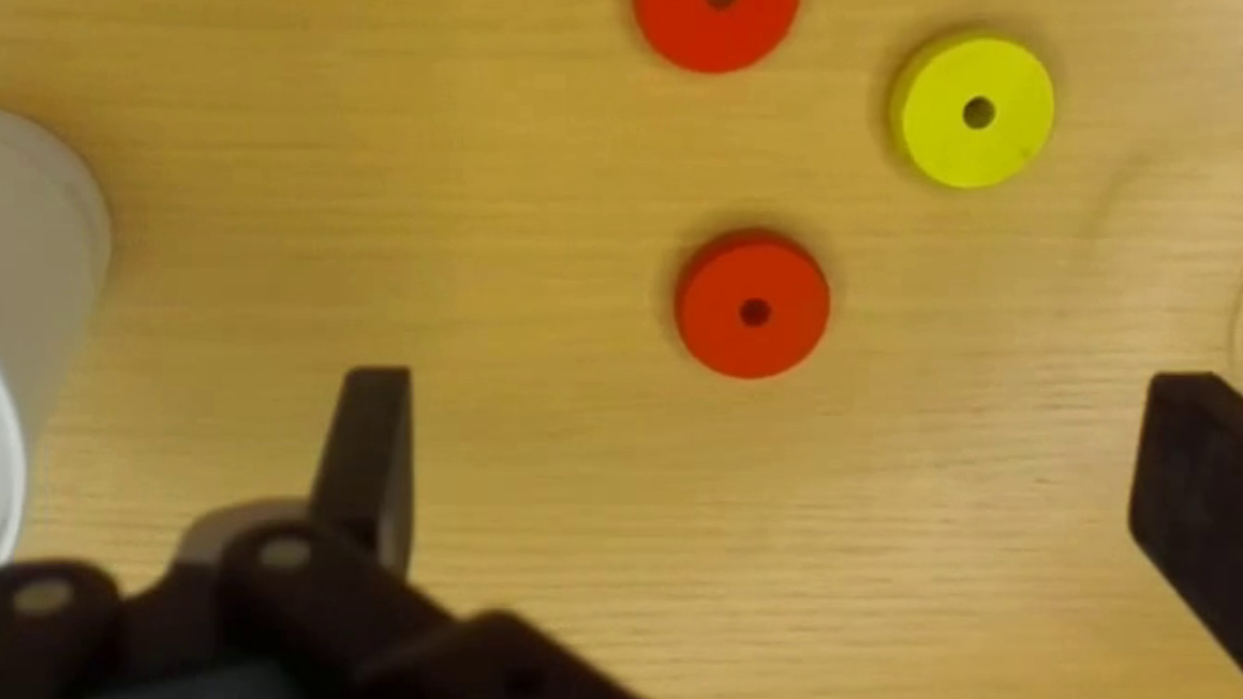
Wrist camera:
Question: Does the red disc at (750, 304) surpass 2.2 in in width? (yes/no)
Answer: no

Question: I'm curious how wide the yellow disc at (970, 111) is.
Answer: about 1.5 in

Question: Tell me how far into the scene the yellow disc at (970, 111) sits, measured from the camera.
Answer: about 12.4 in

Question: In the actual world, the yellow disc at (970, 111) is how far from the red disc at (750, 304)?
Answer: about 2.7 in

